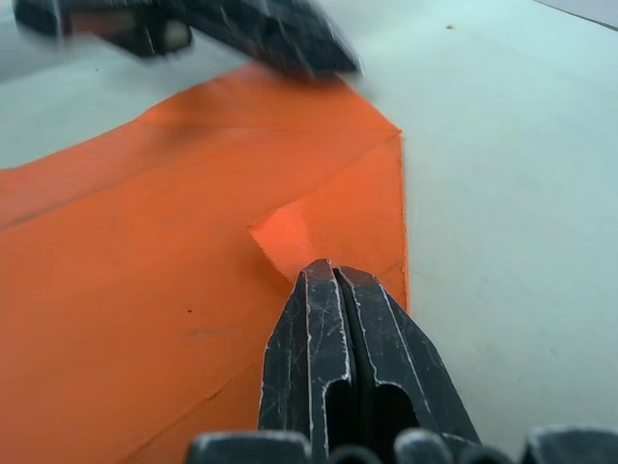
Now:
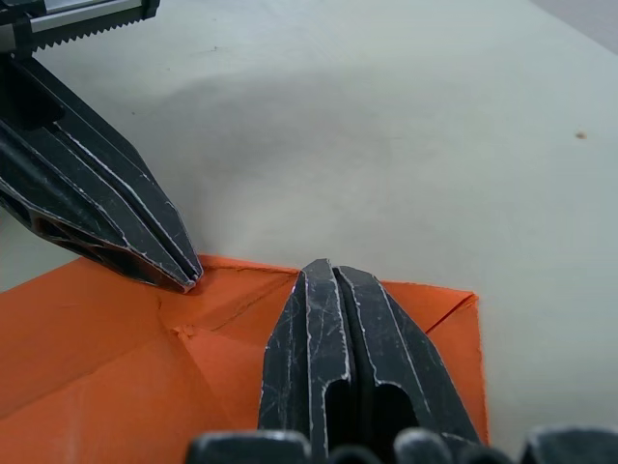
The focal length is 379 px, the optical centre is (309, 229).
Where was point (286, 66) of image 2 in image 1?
hidden
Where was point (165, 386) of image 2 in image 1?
[191, 240]
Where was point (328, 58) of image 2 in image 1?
hidden
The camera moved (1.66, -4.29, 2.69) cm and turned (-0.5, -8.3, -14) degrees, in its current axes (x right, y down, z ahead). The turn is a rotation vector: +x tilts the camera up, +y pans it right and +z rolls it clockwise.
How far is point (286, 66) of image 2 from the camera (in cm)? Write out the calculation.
Match in image 1: hidden, so can't triangulate
Estimated depth ≈ 19.0 cm
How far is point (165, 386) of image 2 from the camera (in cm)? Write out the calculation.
Match in image 1: (191, 240)
Lens distortion: small
Without the rotation = (191, 240) rotated by (0.5, 8.3, 14) degrees = (250, 215)
Disparity in y = 215 − 386 = -171 px
Pixels from centre = 215 − 229 = -14 px
Depth = (focal length × move down − pixels from centre × move ahead) ÷ disparity = (379 × (-4.29) − (-14) × 2.69) ÷ (-171) = (-1625.91 − (-37.66)) ÷ (-171) = -1588.25 ÷ (-171) = 9.3 cm
